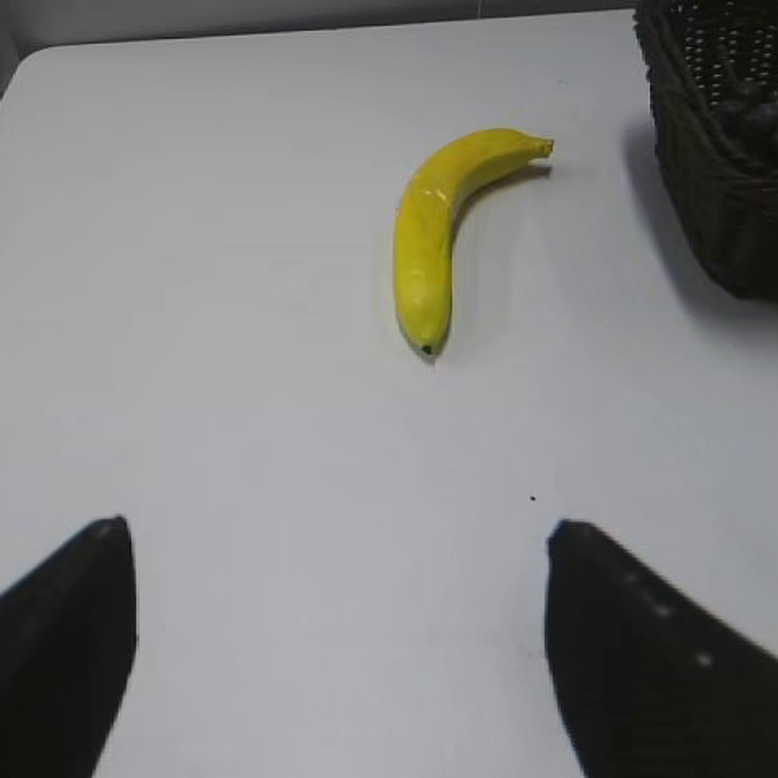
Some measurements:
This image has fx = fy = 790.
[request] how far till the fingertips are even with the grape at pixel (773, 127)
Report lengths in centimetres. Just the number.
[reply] 35.7
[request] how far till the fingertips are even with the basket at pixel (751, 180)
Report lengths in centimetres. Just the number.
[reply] 26.6
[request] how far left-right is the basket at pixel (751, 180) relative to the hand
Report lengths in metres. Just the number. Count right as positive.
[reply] 0.189
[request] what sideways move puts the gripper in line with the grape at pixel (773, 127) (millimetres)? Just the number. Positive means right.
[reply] 243
